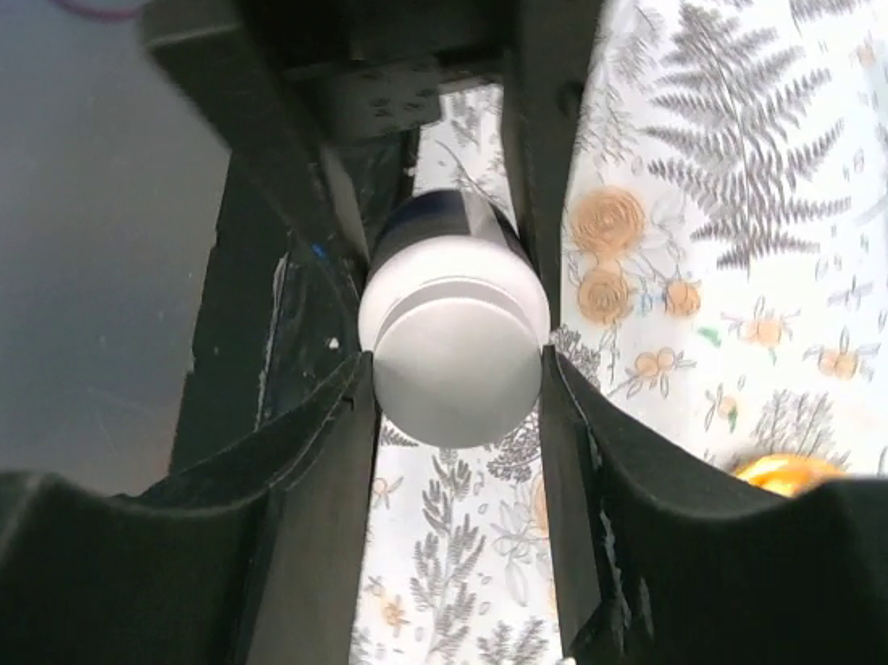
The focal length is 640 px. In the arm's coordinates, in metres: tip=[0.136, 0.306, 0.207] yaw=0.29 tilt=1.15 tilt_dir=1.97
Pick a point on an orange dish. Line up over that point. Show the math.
Orange dish: at (785, 475)
Spot straight below the gripper: (459, 366)
Gap right in the image ≈ 0.108 m
Gap up in the image ≈ -0.029 m
Image right, in the arm's axes = (cos(yaw), sin(yaw)) = (cos(0.29), sin(0.29)) = (0.958, 0.286)
Image up, in the arm's axes = (-sin(yaw), cos(yaw)) = (-0.286, 0.958)
Move = gap right × image right + gap up × image up = 0.108 × (0.958, 0.286) + (-0.029) × (-0.286, 0.958) = (0.112, 0.003) m
Goal = tip + move = (0.136, 0.306) + (0.112, 0.003) = (0.248, 0.309) m
Distance to move = √(0.112² + 0.003²) = 0.112 m
Lined up already (within 0.02 m)? 0.112 ≥ 0.02, so no
